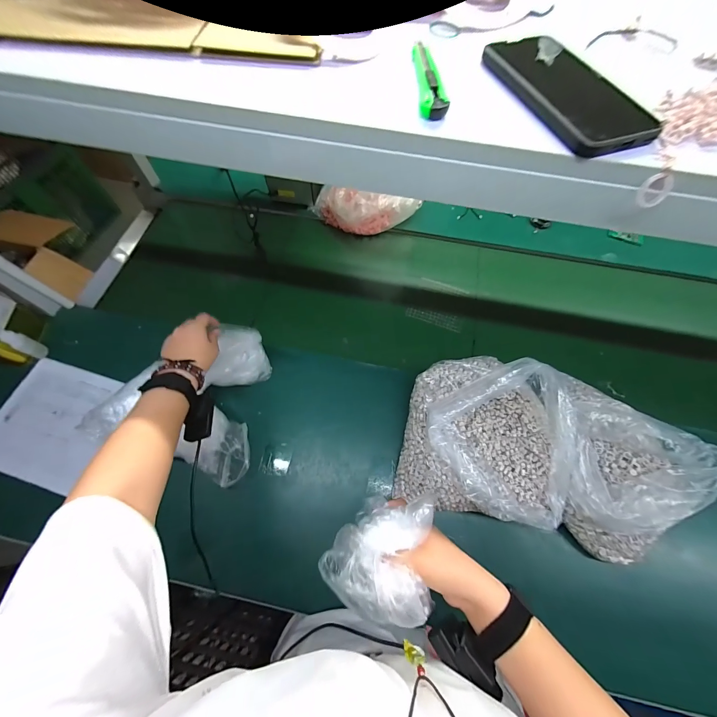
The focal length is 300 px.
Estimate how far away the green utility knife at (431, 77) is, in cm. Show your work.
Edge pixels: (421, 42), (432, 121)
Actual size across the line of sight: about 7.1 cm
Size in the image = sqrt((432 - 421)^2 + (121 - 42)^2) = 80 px
Distance = focal length * actual size / size in the image = 300 * 7.1 / 80 = 26.6 cm
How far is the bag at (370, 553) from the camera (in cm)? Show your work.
Edge pixels: (379, 497), (379, 625)
Actual size across the line of sight: about 13.1 cm
Size in the image = 625 - 497 = 128 px
Distance = focal length * actual size / size in the image = 300 * 13.1 / 128 = 30.7 cm
